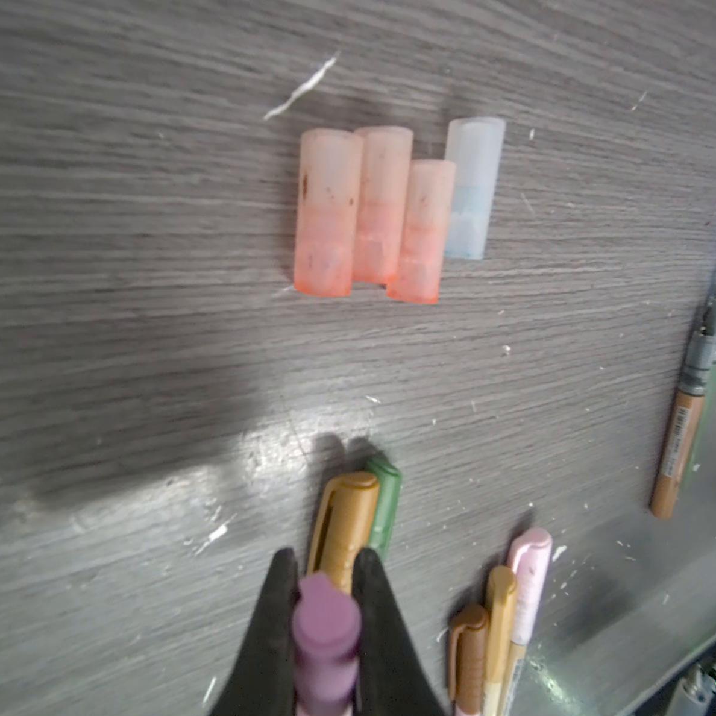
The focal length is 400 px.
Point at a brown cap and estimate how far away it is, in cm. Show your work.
Position in the image: (345, 518)
Edges: (316, 520), (369, 536)
Apparent size = sqrt((369 - 316)^2 + (536 - 520)^2) = 55 px
Actual size: about 1.8 cm
Depth = focal length * actual size / apparent size = 400 * 1.8 / 55 = 13.1 cm
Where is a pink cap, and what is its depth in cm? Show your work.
Position in the image: (530, 555)
Edges: (513, 642), (535, 528)
Apparent size = sqrt((535 - 513)^2 + (642 - 528)^2) = 116 px
Actual size: about 5.9 cm
Depth = focal length * actual size / apparent size = 400 * 5.9 / 116 = 20.3 cm
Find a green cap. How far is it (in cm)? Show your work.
Position in the image: (381, 468)
Edges: (382, 456), (385, 556)
Apparent size = sqrt((385 - 382)^2 + (556 - 456)^2) = 100 px
Actual size: about 3.5 cm
Depth = focal length * actual size / apparent size = 400 * 3.5 / 100 = 14.0 cm
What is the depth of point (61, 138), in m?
0.08
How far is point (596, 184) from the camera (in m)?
0.16
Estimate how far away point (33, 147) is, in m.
0.08
